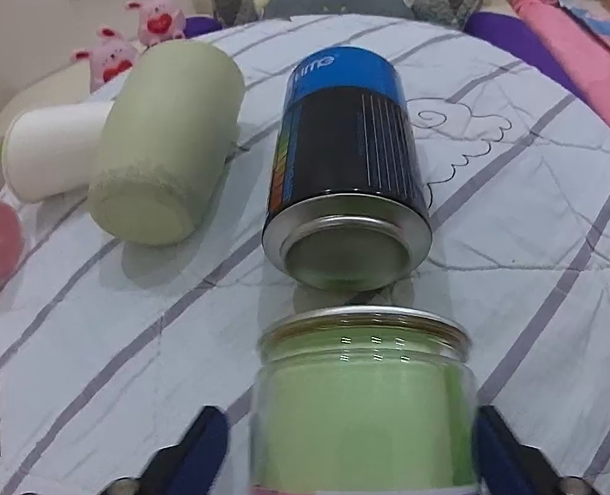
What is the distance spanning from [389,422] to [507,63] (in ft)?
1.034

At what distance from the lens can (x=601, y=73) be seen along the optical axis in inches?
20.81

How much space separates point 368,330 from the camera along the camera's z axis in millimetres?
92

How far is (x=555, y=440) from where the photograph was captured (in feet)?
0.351

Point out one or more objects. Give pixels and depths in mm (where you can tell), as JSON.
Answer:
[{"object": "pale green cup", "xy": [164, 147], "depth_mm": 161}, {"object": "striped quilt", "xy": [538, 250], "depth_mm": 157}, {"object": "clear jar", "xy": [364, 440]}, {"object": "white cup", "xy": [49, 147], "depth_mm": 197}, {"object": "blue cap", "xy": [349, 153], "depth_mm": 130}]

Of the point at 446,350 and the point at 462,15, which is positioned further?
the point at 462,15

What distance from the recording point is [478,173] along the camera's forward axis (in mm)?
190

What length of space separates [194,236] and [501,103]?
219 millimetres

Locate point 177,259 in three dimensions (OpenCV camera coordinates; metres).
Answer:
(-0.066, 0.004, 0.187)

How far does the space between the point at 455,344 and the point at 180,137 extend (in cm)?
14.6

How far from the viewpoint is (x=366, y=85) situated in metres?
0.153

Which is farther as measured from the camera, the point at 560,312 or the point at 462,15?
the point at 462,15

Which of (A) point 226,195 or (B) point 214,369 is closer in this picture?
(B) point 214,369

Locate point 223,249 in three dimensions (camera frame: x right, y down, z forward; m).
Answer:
(-0.041, 0.001, 0.186)

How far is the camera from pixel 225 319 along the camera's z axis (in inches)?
6.42

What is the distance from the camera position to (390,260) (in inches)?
5.43

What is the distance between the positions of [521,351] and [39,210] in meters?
0.320

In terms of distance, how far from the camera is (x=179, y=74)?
0.178m
